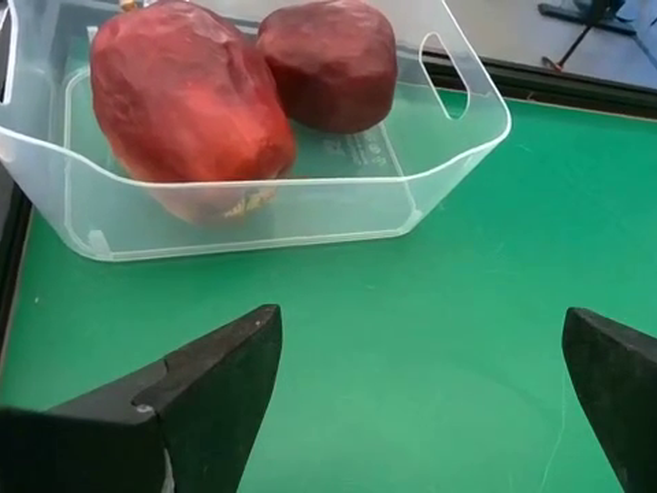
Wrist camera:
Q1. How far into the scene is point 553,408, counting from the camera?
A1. 214 mm or so.

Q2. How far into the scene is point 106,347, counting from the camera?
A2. 180 mm or so.

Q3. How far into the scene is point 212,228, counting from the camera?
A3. 193 mm or so.

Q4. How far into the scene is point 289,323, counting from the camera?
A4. 204 mm or so.

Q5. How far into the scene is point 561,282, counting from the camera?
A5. 260 mm or so.

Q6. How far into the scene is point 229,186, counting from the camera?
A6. 165 mm or so.

